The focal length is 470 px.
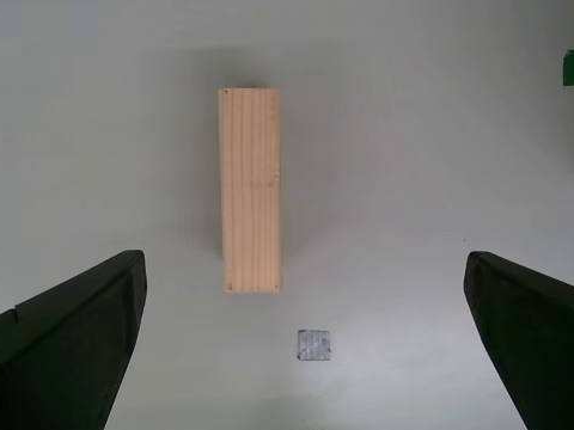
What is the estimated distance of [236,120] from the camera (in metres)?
0.27

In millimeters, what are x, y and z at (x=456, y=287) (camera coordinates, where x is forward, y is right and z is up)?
(363, 127, -54)

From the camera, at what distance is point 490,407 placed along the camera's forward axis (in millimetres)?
378

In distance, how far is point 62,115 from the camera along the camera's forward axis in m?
0.33

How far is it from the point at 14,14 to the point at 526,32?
366 mm

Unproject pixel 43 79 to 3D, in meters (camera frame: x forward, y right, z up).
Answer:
(0.325, -0.177, 0.098)

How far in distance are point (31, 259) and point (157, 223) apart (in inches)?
3.95

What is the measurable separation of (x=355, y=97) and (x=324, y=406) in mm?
237

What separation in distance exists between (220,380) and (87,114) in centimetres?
22.5

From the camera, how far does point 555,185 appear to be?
354 mm

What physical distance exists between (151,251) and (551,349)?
0.997 feet

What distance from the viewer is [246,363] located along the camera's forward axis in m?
0.36

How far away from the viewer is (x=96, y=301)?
79mm

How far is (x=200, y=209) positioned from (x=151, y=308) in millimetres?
86

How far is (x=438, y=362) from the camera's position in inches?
14.59

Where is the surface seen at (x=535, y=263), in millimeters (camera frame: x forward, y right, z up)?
(362, 185, -36)

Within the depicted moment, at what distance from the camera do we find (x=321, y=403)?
37.2 centimetres

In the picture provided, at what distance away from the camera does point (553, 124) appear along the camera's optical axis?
1.137ft
